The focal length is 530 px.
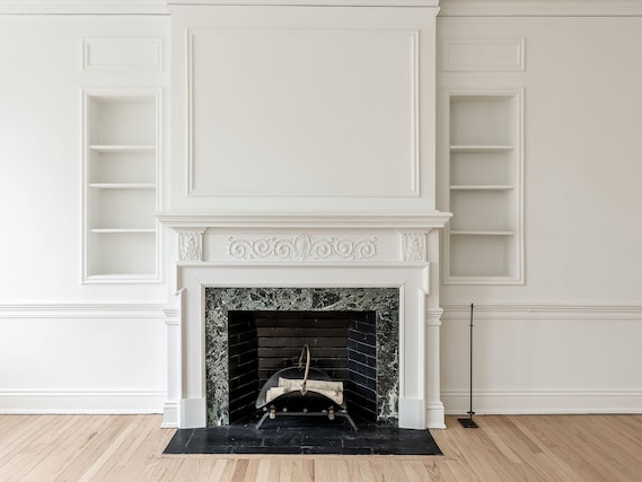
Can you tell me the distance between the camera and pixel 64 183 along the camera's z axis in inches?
140

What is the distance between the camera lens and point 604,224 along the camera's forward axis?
145 inches

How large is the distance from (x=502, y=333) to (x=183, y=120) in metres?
2.58

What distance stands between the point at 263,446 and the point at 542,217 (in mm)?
2384

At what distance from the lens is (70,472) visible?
2705mm

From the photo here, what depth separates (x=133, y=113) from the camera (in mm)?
3798

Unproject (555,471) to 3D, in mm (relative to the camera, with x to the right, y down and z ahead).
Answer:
(1222, 1200, 2785)

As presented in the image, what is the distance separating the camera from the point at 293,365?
3623 mm

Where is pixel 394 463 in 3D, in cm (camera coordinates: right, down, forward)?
(40, 121, 287)

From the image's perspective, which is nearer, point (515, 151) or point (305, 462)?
point (305, 462)

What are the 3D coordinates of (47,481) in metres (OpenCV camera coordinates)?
(-1.37, 1.21, 2.61)

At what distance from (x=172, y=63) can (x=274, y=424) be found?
7.90ft

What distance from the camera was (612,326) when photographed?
3701mm

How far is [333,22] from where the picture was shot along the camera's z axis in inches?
134

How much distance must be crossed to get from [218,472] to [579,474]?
1863 millimetres

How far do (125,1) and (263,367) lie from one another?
2648 mm

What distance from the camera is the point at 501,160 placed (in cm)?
386

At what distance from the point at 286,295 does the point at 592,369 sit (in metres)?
2.19

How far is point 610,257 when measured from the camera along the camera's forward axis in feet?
12.1

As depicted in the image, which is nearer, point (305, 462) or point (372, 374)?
point (305, 462)
